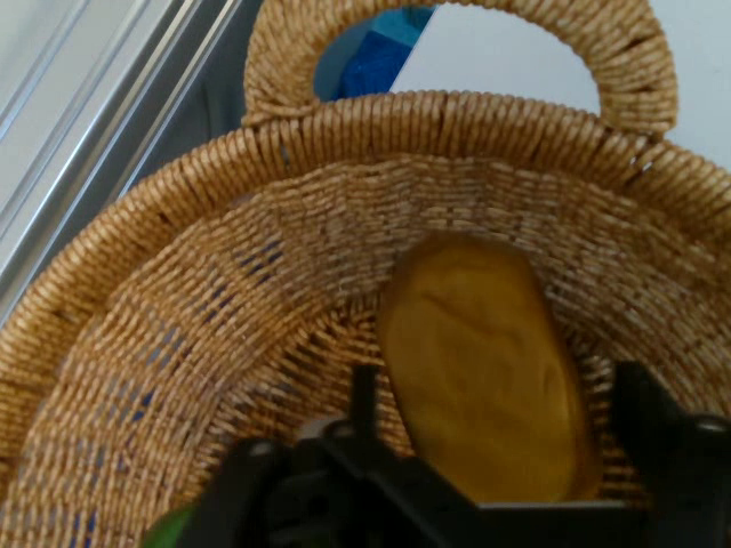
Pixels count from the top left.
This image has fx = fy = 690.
The 3D distance between pixel (406,287) and pixel (195,312) comes to 7.7 cm.
The 3D distance between pixel (444,500) and pixel (497,461) comes to 7.8 cm.
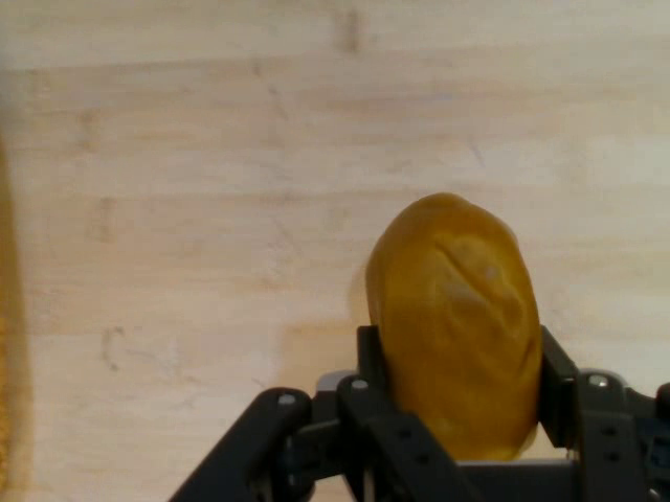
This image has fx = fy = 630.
The 3D distance between pixel (68,274) and pixel (319,302) comes to 13.5 cm.
The 3D distance between pixel (507,95) and pixel (34,162) comes to 25.1 cm.
